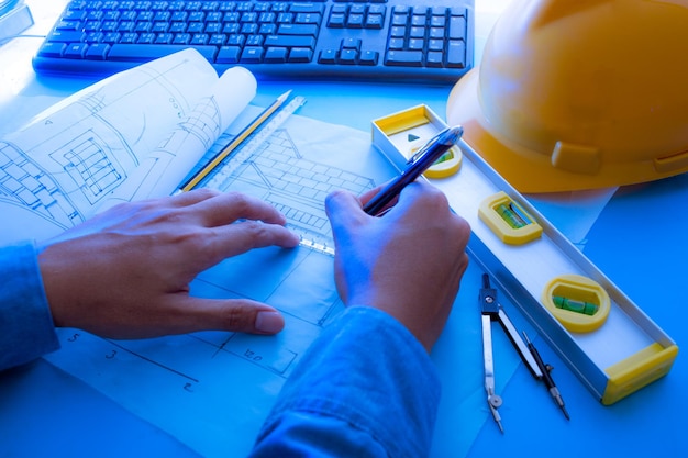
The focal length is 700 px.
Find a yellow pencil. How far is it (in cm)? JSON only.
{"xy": [234, 143], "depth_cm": 62.6}
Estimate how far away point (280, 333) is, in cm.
48.0
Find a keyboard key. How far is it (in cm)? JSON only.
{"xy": [154, 52], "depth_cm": 70.9}
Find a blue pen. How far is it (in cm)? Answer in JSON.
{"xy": [414, 168], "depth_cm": 50.8}
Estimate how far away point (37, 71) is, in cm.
75.3
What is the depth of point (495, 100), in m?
0.568
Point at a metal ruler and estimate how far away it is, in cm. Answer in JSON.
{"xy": [252, 145], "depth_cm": 63.2}
